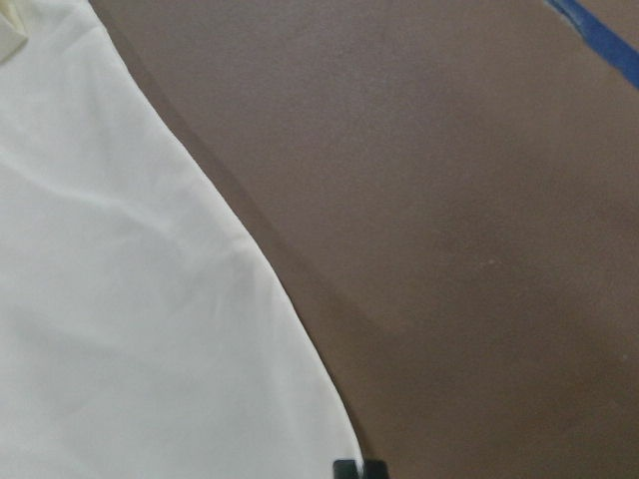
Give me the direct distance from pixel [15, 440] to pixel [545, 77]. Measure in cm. 28.6 centimeters.
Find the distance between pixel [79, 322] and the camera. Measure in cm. 22.1 centimeters.
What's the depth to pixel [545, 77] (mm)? 183 millimeters.
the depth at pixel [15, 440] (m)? 0.218 meters.
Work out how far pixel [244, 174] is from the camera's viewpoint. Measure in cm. 21.3 centimeters.
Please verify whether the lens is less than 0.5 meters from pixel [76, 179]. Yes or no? Yes.
